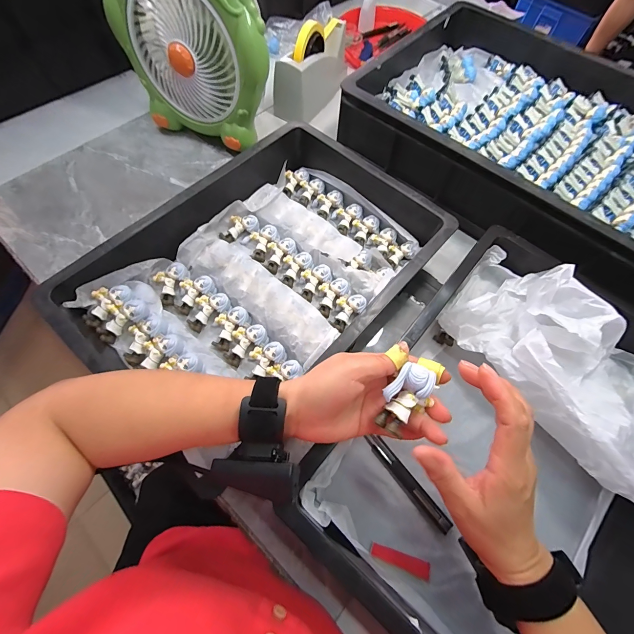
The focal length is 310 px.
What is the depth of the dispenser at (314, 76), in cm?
61.5
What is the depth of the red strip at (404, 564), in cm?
33.1
